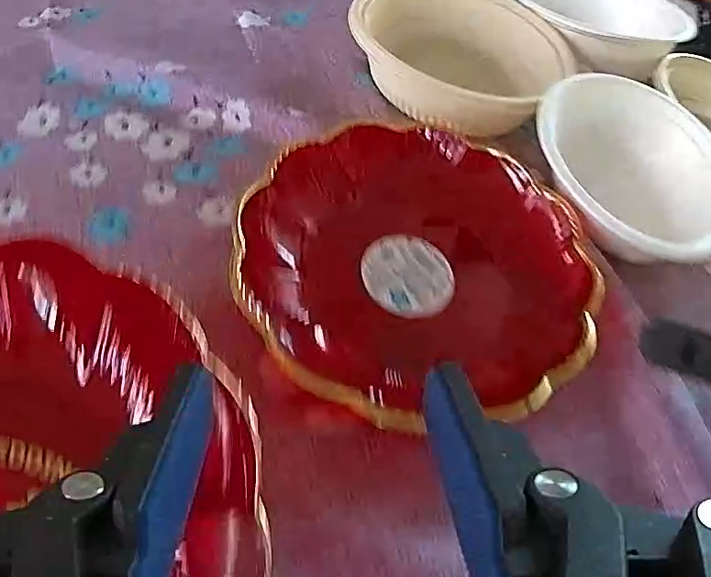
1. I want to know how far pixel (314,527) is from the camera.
19.0 centimeters
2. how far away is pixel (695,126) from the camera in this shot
29.4 centimeters
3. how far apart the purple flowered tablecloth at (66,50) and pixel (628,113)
37.1 centimeters
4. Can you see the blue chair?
no
